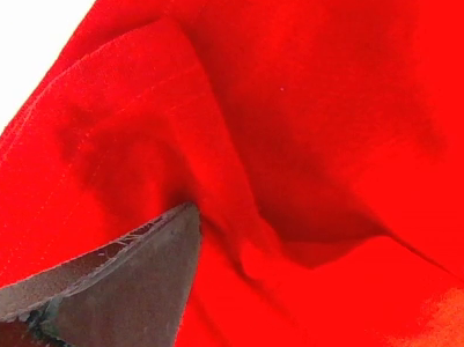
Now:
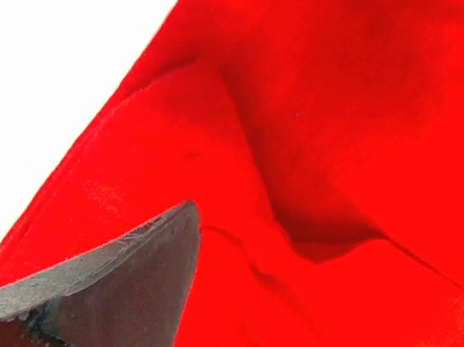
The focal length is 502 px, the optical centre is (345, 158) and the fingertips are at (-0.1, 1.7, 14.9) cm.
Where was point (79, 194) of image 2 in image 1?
[16, 190]
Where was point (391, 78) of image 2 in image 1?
[393, 40]
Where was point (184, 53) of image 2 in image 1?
[141, 11]
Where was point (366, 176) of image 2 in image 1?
[364, 162]
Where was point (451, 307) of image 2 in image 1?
[460, 309]
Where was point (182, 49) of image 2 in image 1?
[138, 5]
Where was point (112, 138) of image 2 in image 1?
[56, 116]
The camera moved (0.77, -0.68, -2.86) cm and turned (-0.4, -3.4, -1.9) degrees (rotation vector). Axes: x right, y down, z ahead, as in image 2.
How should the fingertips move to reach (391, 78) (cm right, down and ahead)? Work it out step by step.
Same point in image 1: (393, 40)
Lens distortion: small
Without the rotation = (393, 40) rotated by (0.4, 3.4, 1.9) degrees = (427, 38)
Parallax in y = 38 - 78 = -40 px
Pixels from centre = 38 - 158 = -120 px
Depth = (focal length * move down - pixels from centre * move ahead) / parallax = (502 * (-0.68) - (-120) * (-2.86)) / (-40) = (-341.36 - 343.2) / (-40) = -684.56 / (-40) = 17.1 cm
Right of the camera = (x - centre x) * depth / focal length = (391 - 345) * 17.1 / 502 = 1.6 cm
Down from the camera = (y - centre y) * depth / focal length = (78 - 158) * 17.1 / 502 = -2.7 cm
Offset = (right, down, depth) - fingertips = (1.6, -2.7, 17.1) - (-0.1, 1.7, 14.9) = (1.7, -4.4, 2.2) cm
Is that point where the fingertips would close? no
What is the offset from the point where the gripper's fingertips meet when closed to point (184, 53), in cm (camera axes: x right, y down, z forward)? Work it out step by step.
Same point in image 1: (141, 11)
Lens distortion: small
Without the rotation = (141, 11) rotated by (0.4, 3.4, 1.9) degrees = (179, 4)
Parallax in y = 4 - 53 = -49 px
Pixels from centre = 4 - 158 = -154 px
Depth = (focal length * move down - pixels from centre * move ahead) / parallax = (502 * (-0.68) - (-154) * (-2.86)) / (-49) = (-341.36 - 440.44) / (-49) = -781.8 / (-49) = 16.0 cm
Right of the camera = (x - centre x) * depth / focal length = (184 - 345) * 16.0 / 502 = -5.1 cm
Down from the camera = (y - centre y) * depth / focal length = (53 - 158) * 16.0 / 502 = -3.3 cm
Offset = (right, down, depth) - fingertips = (-5.1, -3.3, 16.0) - (-0.1, 1.7, 14.9) = (-5.0, -5.0, 1.1) cm
Is that point where the fingertips would close? no
